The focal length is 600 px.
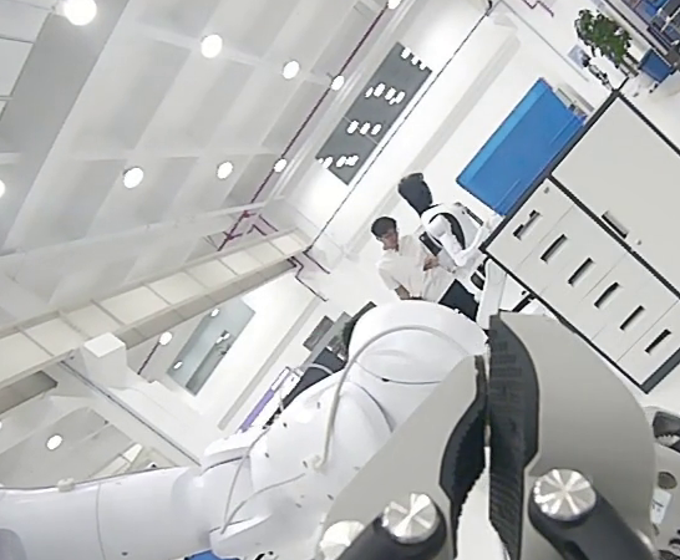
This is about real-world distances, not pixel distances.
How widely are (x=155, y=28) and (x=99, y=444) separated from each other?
396.4 cm

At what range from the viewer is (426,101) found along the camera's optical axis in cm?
669.2

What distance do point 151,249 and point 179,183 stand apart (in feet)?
2.419

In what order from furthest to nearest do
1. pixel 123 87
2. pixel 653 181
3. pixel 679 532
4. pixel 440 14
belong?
pixel 440 14 > pixel 123 87 > pixel 653 181 > pixel 679 532

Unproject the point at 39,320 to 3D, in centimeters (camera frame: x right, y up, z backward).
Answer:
(-260.7, -37.3, -570.1)

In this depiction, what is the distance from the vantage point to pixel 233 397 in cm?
662.2

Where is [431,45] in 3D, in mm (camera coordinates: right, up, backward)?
(1043, 2550, -6695)

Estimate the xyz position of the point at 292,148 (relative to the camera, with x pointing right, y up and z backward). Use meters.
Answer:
(-0.468, 1.455, -7.083)

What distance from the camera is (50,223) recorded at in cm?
513.2

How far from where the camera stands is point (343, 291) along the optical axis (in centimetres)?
673.4

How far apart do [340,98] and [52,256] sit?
3373mm

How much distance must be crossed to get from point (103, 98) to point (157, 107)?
1.851ft

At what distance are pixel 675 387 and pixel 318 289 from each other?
499.2 centimetres

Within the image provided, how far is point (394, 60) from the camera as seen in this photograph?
6796 mm

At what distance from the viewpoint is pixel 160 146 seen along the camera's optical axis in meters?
5.627

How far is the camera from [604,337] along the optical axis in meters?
2.237

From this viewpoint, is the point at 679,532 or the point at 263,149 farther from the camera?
the point at 263,149

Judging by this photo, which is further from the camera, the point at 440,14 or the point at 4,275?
the point at 440,14

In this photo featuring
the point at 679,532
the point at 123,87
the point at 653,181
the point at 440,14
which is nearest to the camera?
the point at 679,532

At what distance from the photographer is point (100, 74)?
459.7 centimetres

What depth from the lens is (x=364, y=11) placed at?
266.83 inches

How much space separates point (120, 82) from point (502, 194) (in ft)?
11.143
